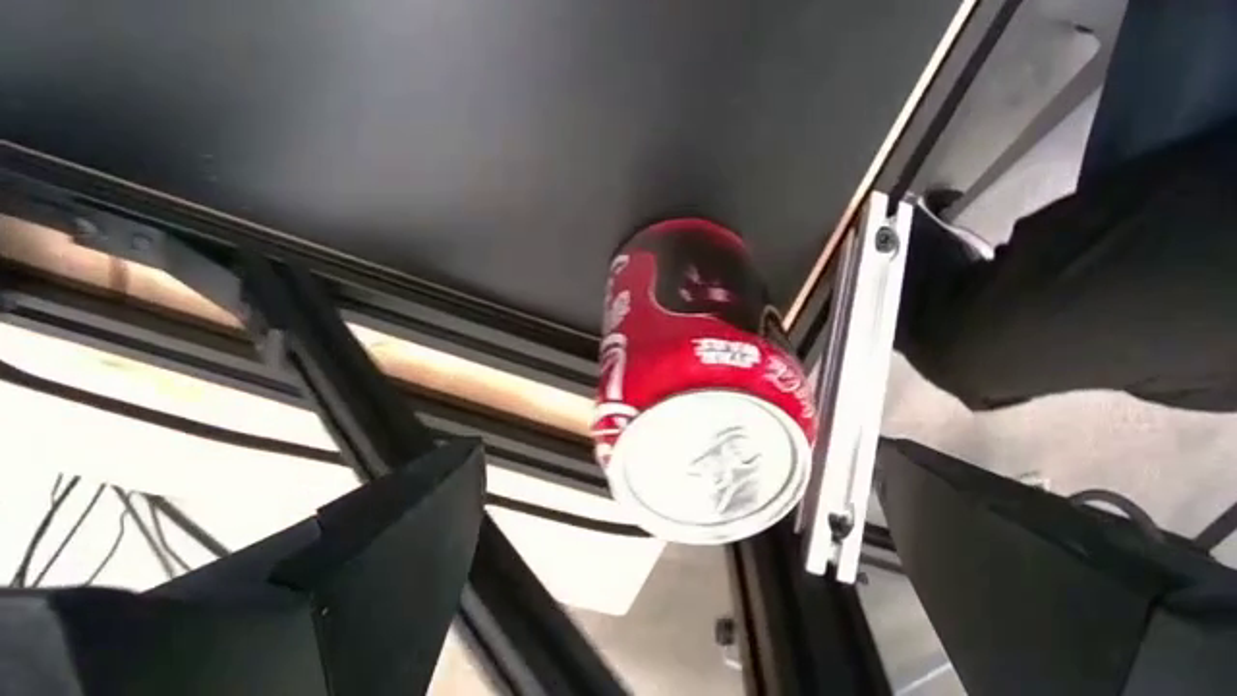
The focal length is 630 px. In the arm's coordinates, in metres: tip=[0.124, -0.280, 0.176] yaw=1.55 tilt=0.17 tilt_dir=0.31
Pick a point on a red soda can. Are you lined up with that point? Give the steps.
Red soda can: pixel (706, 403)
Going straight down, the gripper lands at: (626, 194)
Offset right in the picture ≈ 0.014 m
Offset up in the picture ≈ -0.024 m
Picture right, in the arm's axes = (cos(yaw), sin(yaw)) = (cos(1.55), sin(1.55)) = (0.021, 1.000)
Picture up, in the arm's axes = (-sin(yaw), cos(yaw)) = (-1.000, 0.021)
Move = offset right × picture right + offset up × picture up = 0.014 × (0.021, 1.000) + (-0.024) × (-1.000, 0.021) = (0.024, 0.013) m
Goal = tip + move = (0.124, -0.280) + (0.024, 0.013) = (0.148, -0.267) m
Length of the move = √(0.024² + 0.013²) = 0.027 m
Lined up (within 0.02 m)? 0.027 ≥ 0.02, so no
